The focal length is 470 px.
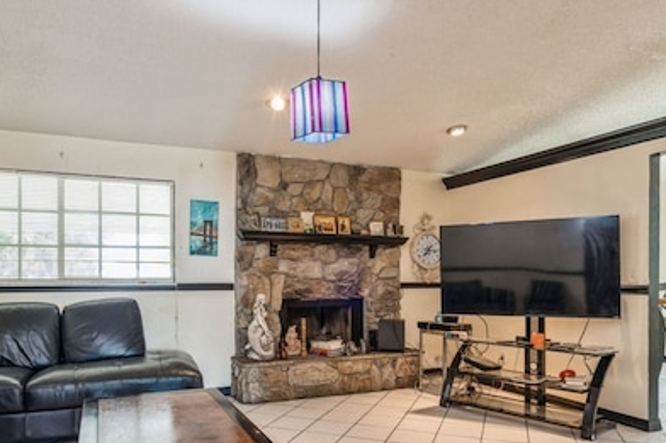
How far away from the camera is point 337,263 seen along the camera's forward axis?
15.9 ft

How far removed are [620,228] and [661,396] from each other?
1943 millimetres

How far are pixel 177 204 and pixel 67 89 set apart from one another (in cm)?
139

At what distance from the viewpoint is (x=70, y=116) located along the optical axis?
142 inches

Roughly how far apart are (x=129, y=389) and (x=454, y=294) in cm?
276

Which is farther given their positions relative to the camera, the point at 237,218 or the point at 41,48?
the point at 237,218

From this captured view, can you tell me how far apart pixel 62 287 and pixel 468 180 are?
161 inches

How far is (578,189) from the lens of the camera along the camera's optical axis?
4107mm

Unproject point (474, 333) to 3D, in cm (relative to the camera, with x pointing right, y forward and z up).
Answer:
(149, 496, -120)

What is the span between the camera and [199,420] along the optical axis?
2.01 m

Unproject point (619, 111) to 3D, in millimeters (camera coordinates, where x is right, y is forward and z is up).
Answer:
(2085, 3628, 786)

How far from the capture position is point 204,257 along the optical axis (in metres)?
4.36

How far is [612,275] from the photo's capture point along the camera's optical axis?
348 centimetres

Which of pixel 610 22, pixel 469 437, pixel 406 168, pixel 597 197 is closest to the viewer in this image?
pixel 610 22

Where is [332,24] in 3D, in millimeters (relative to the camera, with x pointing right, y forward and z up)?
(-11, 2563, 1002)

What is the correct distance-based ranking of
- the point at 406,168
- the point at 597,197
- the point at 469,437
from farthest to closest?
1. the point at 406,168
2. the point at 597,197
3. the point at 469,437

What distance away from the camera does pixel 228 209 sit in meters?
4.50

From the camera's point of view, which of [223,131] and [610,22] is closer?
[610,22]

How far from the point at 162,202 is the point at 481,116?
2855 millimetres

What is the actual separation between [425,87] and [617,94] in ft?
4.27

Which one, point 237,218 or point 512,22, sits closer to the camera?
point 512,22

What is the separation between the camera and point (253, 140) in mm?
4222

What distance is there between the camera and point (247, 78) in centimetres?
315
